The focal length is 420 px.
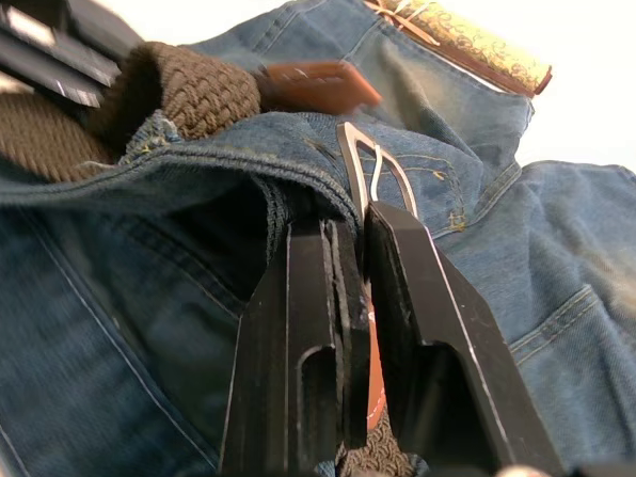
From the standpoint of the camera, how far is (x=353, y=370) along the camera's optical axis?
66 millimetres

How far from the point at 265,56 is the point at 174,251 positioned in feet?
0.746

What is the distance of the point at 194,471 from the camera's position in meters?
0.130

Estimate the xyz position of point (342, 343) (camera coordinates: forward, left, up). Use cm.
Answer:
(6.4, -0.4, -1.6)

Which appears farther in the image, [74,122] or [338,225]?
[74,122]

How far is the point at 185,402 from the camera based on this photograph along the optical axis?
0.452 feet

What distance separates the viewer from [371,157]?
15.3 centimetres

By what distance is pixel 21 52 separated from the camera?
0.128 meters

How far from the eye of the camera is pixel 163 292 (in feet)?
0.484

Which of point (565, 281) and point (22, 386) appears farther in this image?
point (565, 281)

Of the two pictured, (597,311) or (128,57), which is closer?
(128,57)

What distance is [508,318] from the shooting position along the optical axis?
20.5cm

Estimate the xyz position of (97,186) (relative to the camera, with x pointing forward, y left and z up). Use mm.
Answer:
(98, 52, 12)

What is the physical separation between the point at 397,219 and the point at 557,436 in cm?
14.6

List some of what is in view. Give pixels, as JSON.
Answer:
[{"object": "buckle", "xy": [367, 170]}]

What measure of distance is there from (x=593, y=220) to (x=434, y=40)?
28.3cm

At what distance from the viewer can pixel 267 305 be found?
2.60 inches

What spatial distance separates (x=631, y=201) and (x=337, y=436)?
1.350ft
